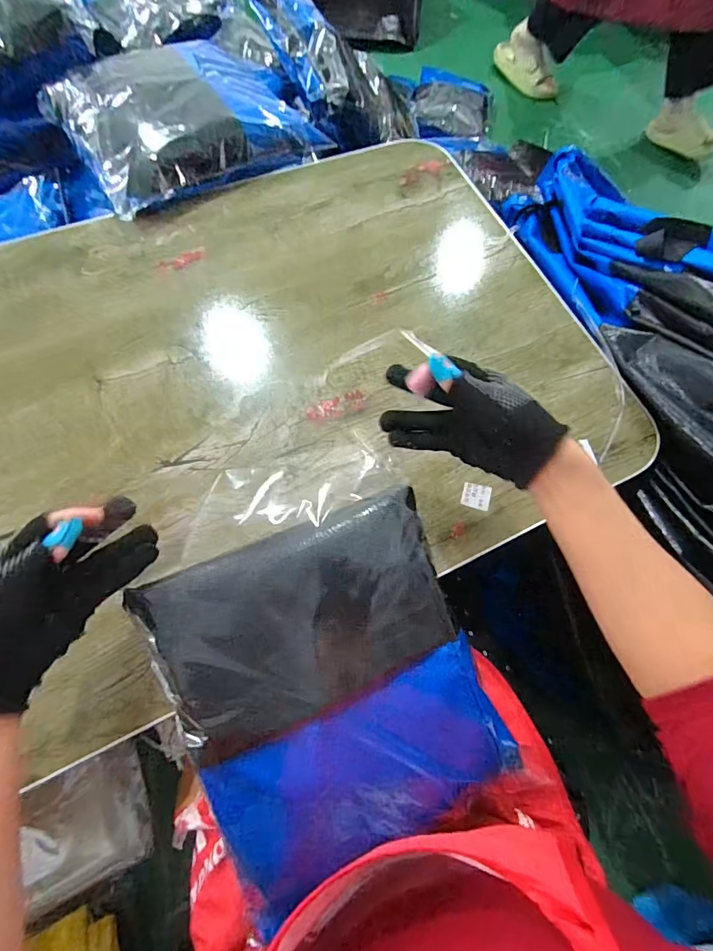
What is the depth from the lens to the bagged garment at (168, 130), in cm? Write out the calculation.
Edges: (40, 98), (334, 148)
Actual size parallel to the image plane ~ 41.6 cm
Size in the image = sqrt((334 - 40)**2 + (148 - 98)**2) = 298 px
Focal length ~ 450 px
Distance = focal length * actual size / size in the image = 450 * 41.6 / 298 = 62.8 cm
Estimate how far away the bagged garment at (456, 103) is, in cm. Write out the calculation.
Edges: (412, 103), (490, 103)
Actual size parallel to the image plane ~ 22.5 cm
Size in the image = 490 - 412 = 78 px
Distance = focal length * actual size / size in the image = 450 * 22.5 / 78 = 129.8 cm
